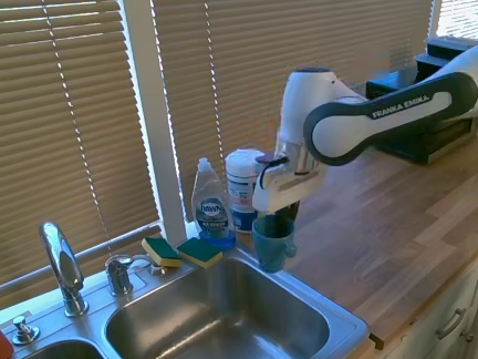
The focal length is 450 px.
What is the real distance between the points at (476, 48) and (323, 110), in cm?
24.0
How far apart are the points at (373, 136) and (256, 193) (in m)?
0.25
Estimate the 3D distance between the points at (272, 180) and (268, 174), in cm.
1.3
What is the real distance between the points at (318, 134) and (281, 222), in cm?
26.7
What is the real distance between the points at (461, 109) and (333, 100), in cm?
22.3
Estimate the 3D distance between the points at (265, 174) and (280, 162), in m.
0.04
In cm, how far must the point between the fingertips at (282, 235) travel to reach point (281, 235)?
1.0
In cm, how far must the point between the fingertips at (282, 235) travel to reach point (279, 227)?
2.4
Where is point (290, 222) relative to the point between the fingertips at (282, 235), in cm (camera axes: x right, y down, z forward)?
1.6, -2.9, -2.1
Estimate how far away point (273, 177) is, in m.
0.79
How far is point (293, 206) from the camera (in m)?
0.90
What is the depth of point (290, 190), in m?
0.85
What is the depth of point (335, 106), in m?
0.69
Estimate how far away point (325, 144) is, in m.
0.69
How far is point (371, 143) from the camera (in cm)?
67.9
